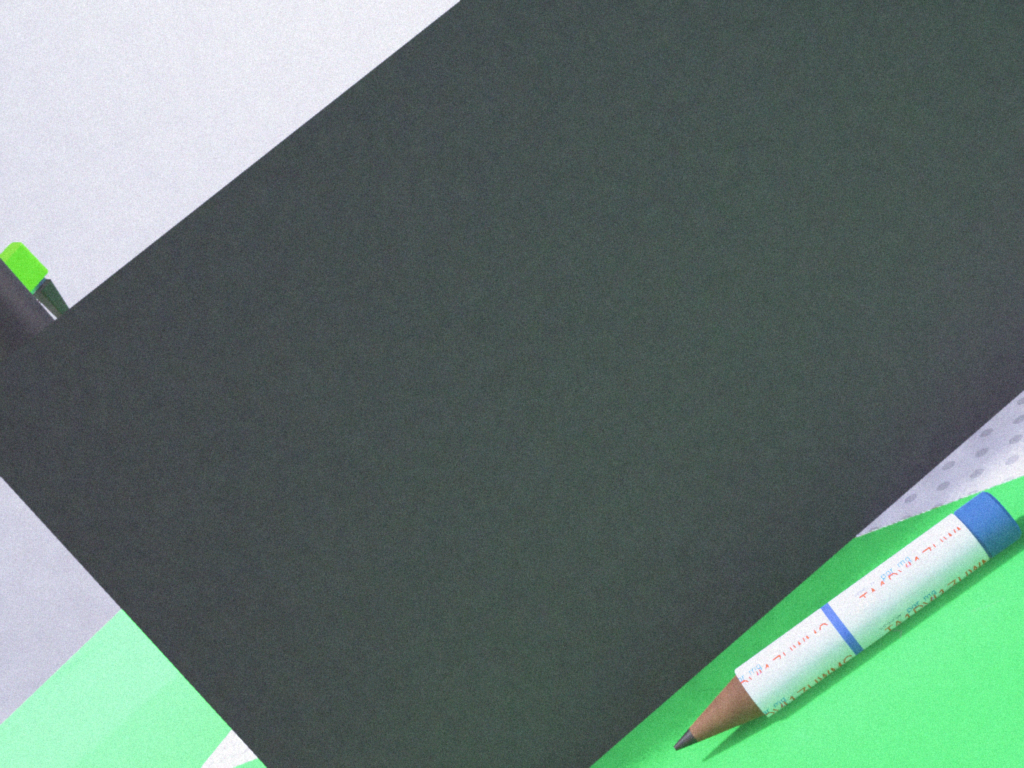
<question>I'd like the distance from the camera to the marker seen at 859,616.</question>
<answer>35.6 centimeters</answer>
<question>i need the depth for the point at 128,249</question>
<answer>364.4 centimeters</answer>
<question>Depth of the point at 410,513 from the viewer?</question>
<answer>39.5 centimeters</answer>
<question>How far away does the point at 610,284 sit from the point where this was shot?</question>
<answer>40.0 centimeters</answer>
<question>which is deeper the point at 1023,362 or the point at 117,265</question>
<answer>The point at 117,265</answer>
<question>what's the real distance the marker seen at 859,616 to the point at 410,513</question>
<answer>14.0 centimeters</answer>
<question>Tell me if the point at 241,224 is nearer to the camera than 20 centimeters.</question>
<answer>No</answer>
